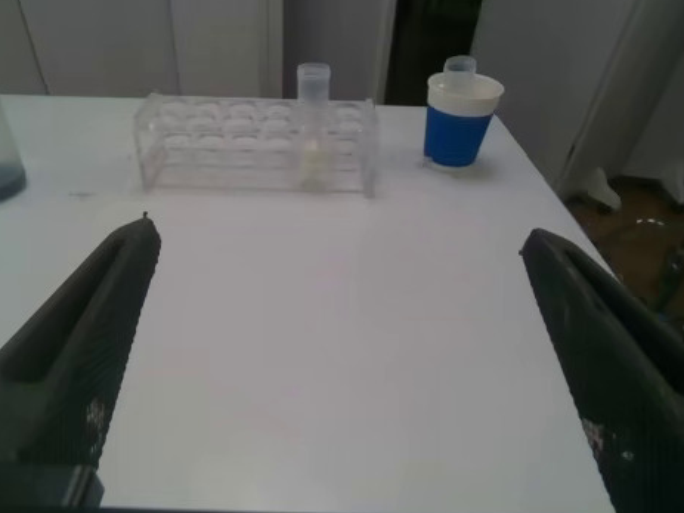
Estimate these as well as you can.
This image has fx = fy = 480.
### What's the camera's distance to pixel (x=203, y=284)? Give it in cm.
Close to 37.8 centimetres.

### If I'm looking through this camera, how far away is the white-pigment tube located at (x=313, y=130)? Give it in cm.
46.9 centimetres from the camera.

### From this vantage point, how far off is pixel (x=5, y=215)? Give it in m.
The camera is 0.427 metres from pixel (x=5, y=215).

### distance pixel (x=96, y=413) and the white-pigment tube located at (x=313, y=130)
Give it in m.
I'd say 0.414 metres.

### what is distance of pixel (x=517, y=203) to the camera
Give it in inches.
Around 20.0 inches.

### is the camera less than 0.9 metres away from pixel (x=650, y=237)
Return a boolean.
False

